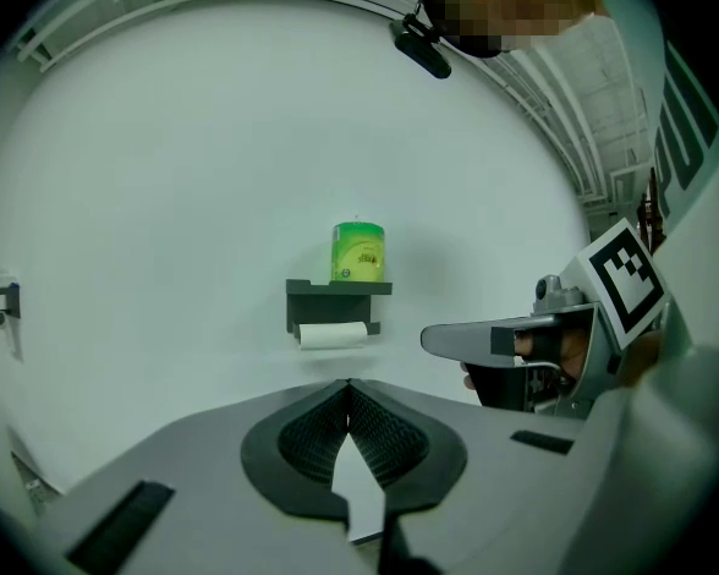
Distance of the surface at 318,143 from the lens?
=> 339 millimeters
Pick the nearer of the surface at 297,230 and the green roll at pixel 358,253.
=> the green roll at pixel 358,253
Depth check: which is nearer the camera, the surface at 264,377 or the surface at 475,201?
=> the surface at 264,377
What distance separates the green roll at pixel 358,253 from the surface at 318,143?
=> 287 millimeters
How far is the surface at 329,215 from me, looking through this camera?
=> 349 millimeters
From the camera's viewpoint, is the surface at 400,374 closer in than the surface at 267,165?
=> no
Give me the direct distance from the surface at 297,230 to the surface at 475,201.
=> 553 millimeters
